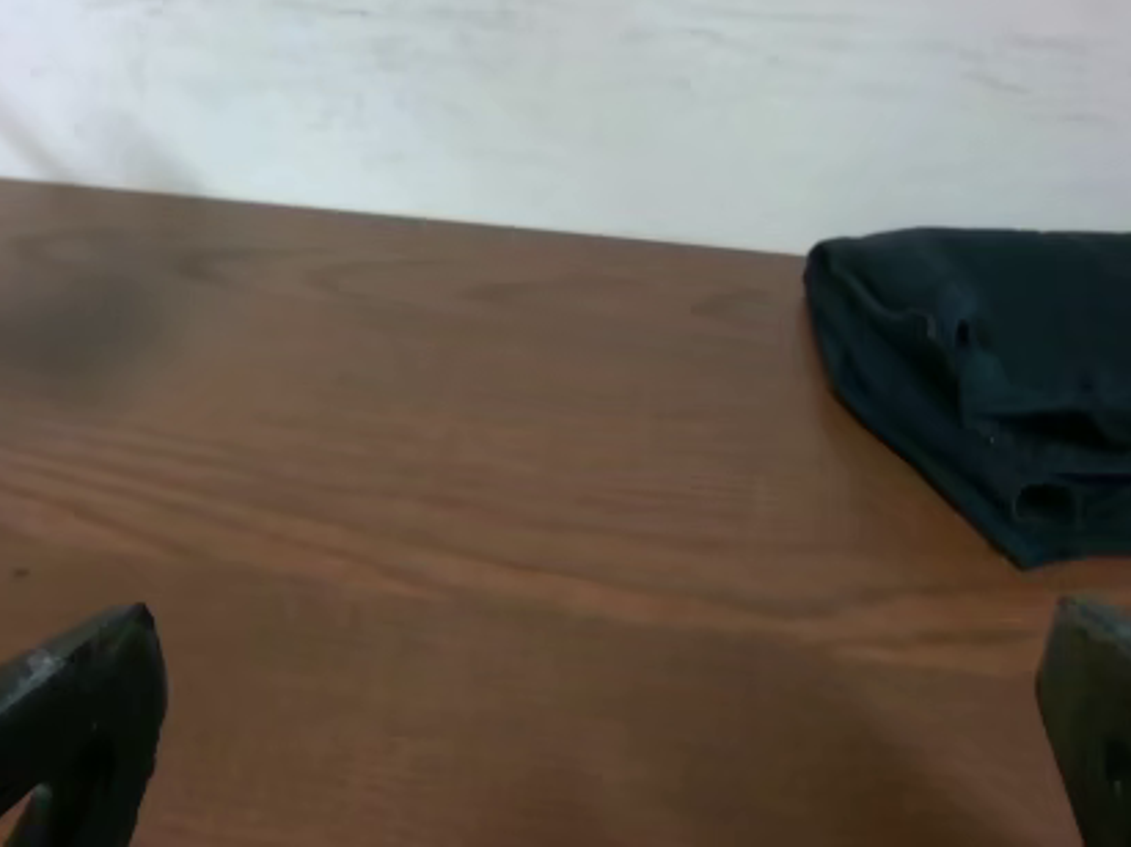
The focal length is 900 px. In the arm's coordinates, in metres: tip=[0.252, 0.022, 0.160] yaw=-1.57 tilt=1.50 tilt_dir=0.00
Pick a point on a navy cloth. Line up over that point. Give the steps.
Navy cloth: at (1088, 369)
Going straight down, the gripper lands: below the picture
Offset right in the picture ≈ 0.239 m
Offset up in the picture ≈ 0.312 m
Picture right, in the arm's axes = (cos(yaw), sin(yaw)) = (cos(-1.57), sin(-1.57)) = (0.001, -1.000)
Picture up, in the arm's axes = (-sin(yaw), cos(yaw)) = (1.000, 0.001)
Move = offset right × picture right + offset up × picture up = 0.239 × (0.001, -1.000) + 0.312 × (1.000, 0.001) = (0.312, -0.239) m
Goal = tip + move = (0.252, 0.022) + (0.312, -0.239) = (0.564, -0.217) m
Distance to move = √(0.312² + (-0.239)²) = 0.393 m
Lined up before the move (within 0.02 m)? 0.393 ≥ 0.02, so no
